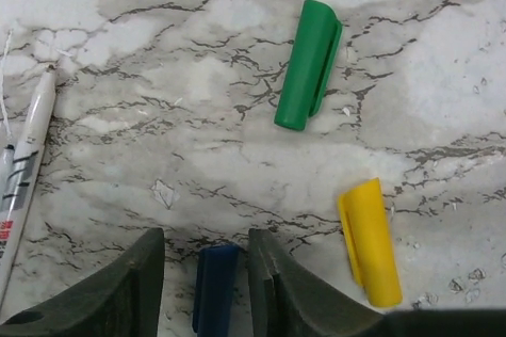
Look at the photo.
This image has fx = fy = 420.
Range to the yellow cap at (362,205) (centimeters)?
The camera is 13.5 centimeters from the yellow cap at (362,205).

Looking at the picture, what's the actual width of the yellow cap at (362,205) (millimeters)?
Around 14 millimeters across.

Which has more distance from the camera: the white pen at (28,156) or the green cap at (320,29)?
That would be the white pen.

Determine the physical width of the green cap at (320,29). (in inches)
That'd be about 0.6 inches.

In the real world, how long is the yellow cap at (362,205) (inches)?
I'd say 1.6 inches.

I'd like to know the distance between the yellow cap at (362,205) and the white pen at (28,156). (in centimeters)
My estimate is 12.6 centimeters.

